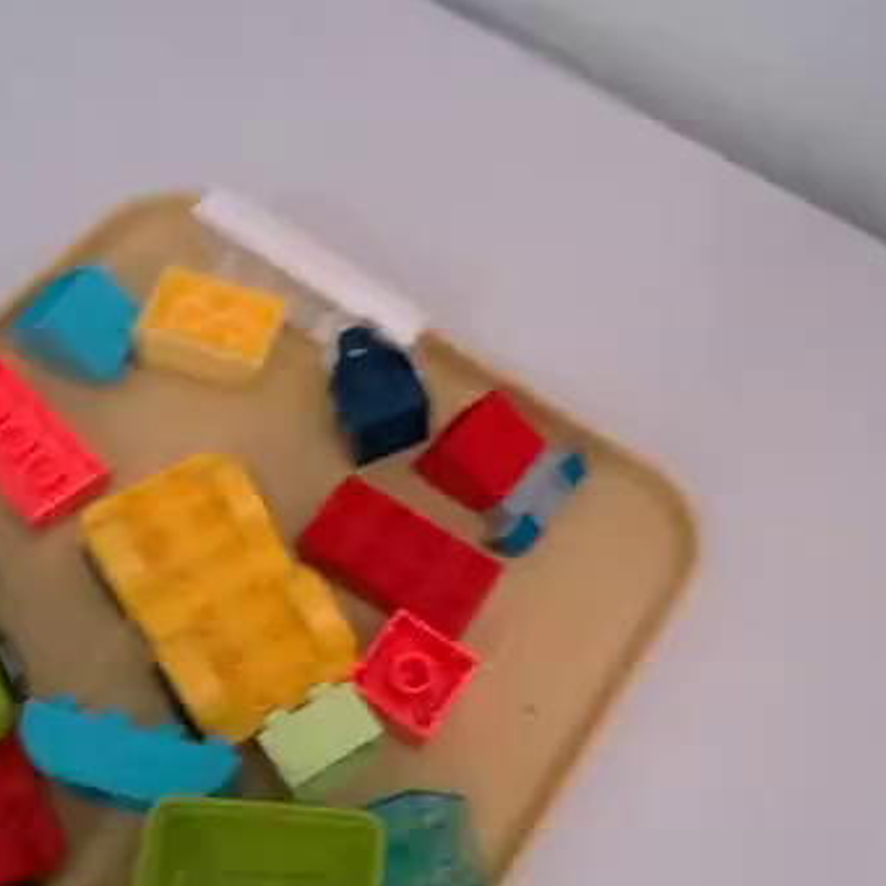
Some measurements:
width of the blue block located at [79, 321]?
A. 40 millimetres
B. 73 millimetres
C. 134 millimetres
A
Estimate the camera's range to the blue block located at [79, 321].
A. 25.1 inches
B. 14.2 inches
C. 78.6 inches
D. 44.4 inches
B
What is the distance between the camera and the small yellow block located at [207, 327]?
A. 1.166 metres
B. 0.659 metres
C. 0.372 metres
C
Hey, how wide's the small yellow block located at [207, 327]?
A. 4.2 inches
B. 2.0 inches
B
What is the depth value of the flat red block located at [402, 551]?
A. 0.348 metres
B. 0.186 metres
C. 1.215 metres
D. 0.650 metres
A
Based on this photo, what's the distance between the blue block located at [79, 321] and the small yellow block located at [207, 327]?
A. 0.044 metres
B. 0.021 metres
A
